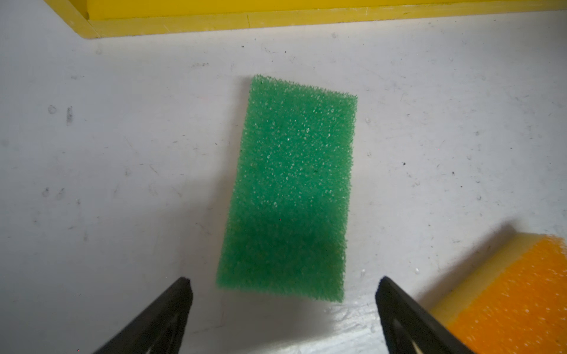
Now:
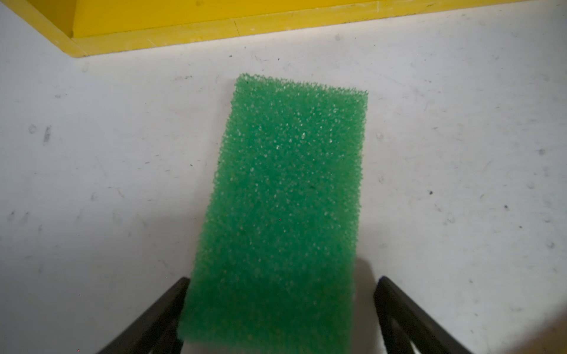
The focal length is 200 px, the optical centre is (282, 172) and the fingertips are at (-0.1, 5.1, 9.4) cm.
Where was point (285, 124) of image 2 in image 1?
[293, 120]
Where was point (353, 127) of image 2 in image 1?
[346, 124]
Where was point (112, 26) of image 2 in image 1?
[128, 11]
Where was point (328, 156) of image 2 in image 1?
[327, 147]
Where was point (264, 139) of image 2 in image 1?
[276, 132]
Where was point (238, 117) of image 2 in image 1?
[255, 113]
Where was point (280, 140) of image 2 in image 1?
[290, 133]
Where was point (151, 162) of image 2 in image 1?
[179, 142]
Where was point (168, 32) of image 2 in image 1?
[185, 21]
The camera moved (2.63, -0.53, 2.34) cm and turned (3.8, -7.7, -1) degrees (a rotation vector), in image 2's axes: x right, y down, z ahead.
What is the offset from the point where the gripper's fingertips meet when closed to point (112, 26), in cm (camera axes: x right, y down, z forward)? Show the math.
Same point in image 1: (128, 11)
Lens distortion: small
Corrected for the turn = (128, 11) rotated by (-3.8, 7.7, 1) degrees = (175, 42)
Disparity in x = 175 − 112 = 63 px
Pixels from centre = 175 − 282 = -107 px
Depth = (focal length × move right − pixels from centre × move ahead) ÷ disparity = (200 × 2.63 − (-107) × 2.34) ÷ 63 = (526 − (-250.38)) ÷ 63 = 776.38 ÷ 63 = 12.3 cm
Right of the camera ≈ -10.5 cm
Down from the camera ≈ -8.4 cm
From the fingertips = (right, down, depth) − fingertips = (-10.5, -8.4, 12.3) − (-0.1, 5.1, 9.4) = (-10.4, -13.5, 2.9) cm
Between the fingers? no
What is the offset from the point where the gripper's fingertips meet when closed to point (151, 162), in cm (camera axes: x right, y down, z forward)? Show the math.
Same point in image 1: (179, 142)
Lens distortion: small
Corrected for the turn = (179, 142) rotated by (-3.8, 7.7, 1) degrees = (212, 155)
Disparity in x = 212 − 151 = 61 px
Pixels from centre = 212 − 282 = -70 px
Depth = (focal length × move right − pixels from centre × move ahead) ÷ disparity = (200 × 2.63 − (-70) × 2.34) ÷ 61 = (526 − (-163.8)) ÷ 61 = 689.8 ÷ 61 = 11.3 cm
Right of the camera = (x − centre x) × depth ÷ focal length = (151 − 282) × 11.3 ÷ 200 = -7.4 cm
Down from the camera = (y − centre y) × depth ÷ focal length = (162 − 172) × 11.3 ÷ 200 = -0.6 cm
From the fingertips = (right, down, depth) − fingertips = (-7.4, -0.6, 11.3) − (-0.1, 5.1, 9.4) = (-7.3, -5.7, 1.9) cm
Between the fingers? no
